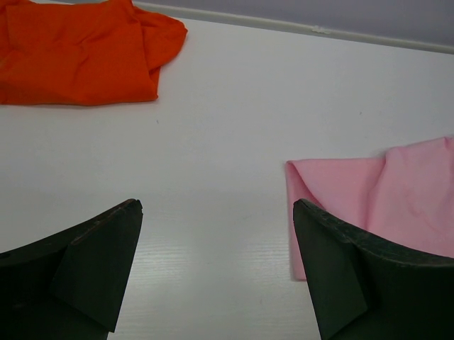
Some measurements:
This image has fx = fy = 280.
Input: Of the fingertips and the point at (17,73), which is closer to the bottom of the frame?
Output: the fingertips
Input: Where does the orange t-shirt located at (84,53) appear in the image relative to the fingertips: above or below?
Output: above
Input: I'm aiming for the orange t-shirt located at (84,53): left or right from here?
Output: left
